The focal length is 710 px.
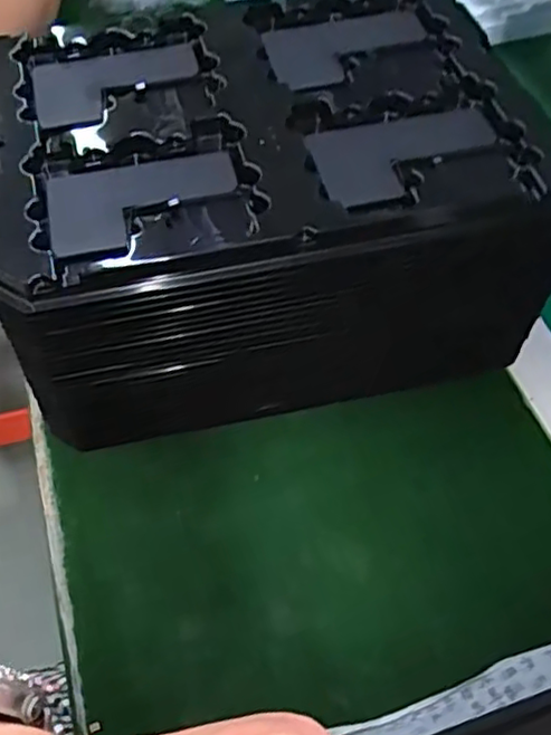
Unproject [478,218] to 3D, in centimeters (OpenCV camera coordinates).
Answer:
(9.7, -7.1, 35.3)

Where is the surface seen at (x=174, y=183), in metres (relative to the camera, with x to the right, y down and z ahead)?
(-0.051, -0.092, 0.359)

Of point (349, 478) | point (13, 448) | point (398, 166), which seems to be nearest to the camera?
point (398, 166)

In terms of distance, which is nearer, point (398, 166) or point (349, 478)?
point (398, 166)

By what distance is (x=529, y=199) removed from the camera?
350 millimetres

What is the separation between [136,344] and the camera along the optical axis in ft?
1.191

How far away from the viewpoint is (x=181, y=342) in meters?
0.370

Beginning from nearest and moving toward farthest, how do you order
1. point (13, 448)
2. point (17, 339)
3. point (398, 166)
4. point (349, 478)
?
1. point (17, 339)
2. point (398, 166)
3. point (349, 478)
4. point (13, 448)

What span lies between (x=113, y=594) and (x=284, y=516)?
0.104m

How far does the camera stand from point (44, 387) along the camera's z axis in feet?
1.223

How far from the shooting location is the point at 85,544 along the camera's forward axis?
384mm

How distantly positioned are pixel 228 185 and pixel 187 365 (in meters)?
0.097

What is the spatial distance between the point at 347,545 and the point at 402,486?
47 mm

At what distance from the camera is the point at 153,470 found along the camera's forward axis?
1.364ft

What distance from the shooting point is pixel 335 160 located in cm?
37.1

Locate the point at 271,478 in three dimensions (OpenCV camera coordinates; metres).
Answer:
(-0.003, 0.066, 0.414)

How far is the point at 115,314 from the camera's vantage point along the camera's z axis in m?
0.338

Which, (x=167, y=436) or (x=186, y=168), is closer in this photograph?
(x=186, y=168)

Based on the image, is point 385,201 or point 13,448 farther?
point 13,448

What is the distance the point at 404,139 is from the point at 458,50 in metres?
0.079

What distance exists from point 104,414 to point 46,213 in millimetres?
119

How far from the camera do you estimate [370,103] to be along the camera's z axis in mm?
394

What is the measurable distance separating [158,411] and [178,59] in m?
0.207
